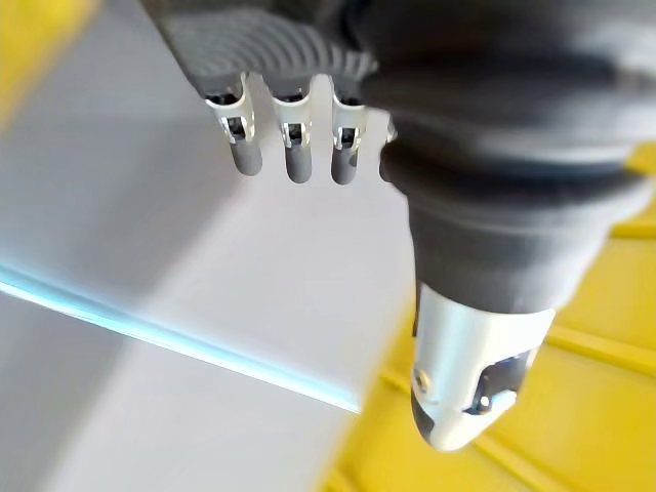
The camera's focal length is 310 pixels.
[request] Can you see whether point (43, 378) or point (303, 363) is farther from the camera?
[reply] Point (303, 363).
[request] Give me the difference in range between point (80, 69) and point (288, 22), the first being farther.
[reply] 43.7 cm.
[request] Along the viewing direction, how far away is point (438, 185)?
[reply] 10.2 cm.
[request] In terms of distance to the camera, which is greater: point (13, 444) or point (162, 469)?
[reply] Point (162, 469).
[request] Judging from the image, how far is point (288, 22) from point (438, 185)?
[reply] 6.2 cm.
[request] how far away is point (303, 363) from point (13, 444)
[reply] 56.7 cm.
